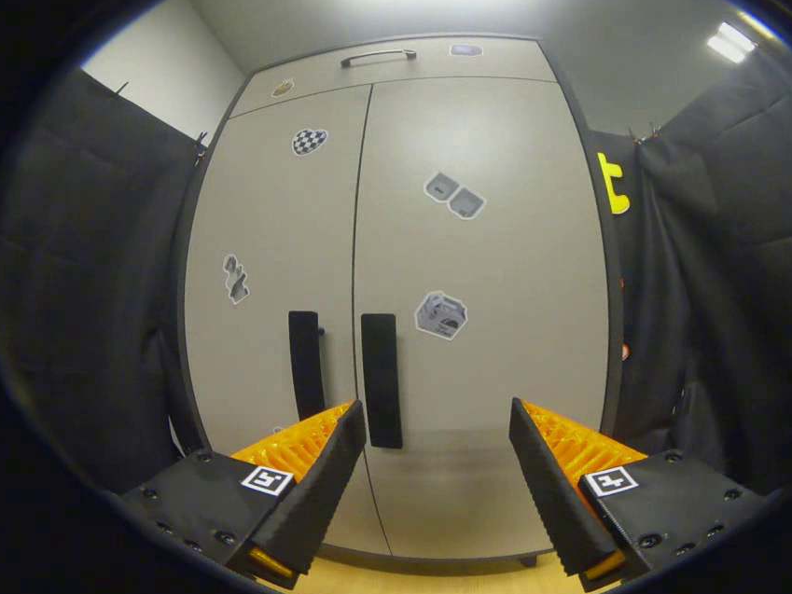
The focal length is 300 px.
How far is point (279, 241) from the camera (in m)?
0.289
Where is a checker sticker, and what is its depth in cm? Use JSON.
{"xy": [312, 138], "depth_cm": 30.6}
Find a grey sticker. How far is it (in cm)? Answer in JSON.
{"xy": [440, 317], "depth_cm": 27.1}
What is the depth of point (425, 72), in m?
0.316
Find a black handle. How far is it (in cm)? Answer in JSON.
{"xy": [378, 324], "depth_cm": 24.2}
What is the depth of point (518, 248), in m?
0.274
